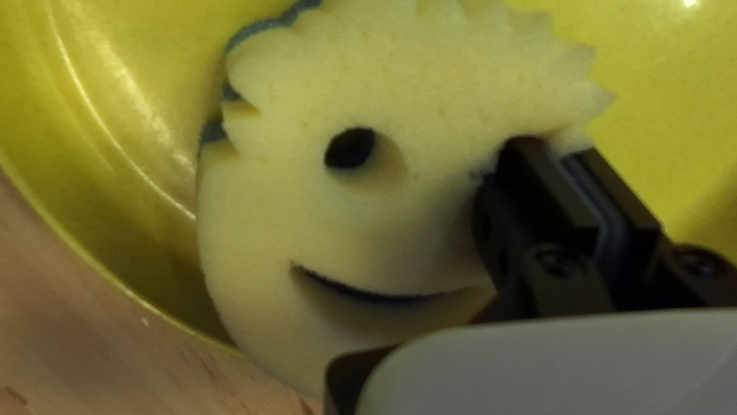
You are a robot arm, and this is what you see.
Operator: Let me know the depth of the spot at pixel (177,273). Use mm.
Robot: Around 172 millimeters
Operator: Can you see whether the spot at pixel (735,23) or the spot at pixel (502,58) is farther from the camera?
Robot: The spot at pixel (735,23)
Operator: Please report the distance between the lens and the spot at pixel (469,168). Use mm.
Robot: Around 152 millimeters
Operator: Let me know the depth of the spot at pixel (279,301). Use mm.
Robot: Around 160 millimeters
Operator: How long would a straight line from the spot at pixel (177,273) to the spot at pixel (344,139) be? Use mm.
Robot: Around 58 millimeters
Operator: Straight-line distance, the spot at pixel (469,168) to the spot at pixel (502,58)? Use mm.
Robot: Around 25 millimeters
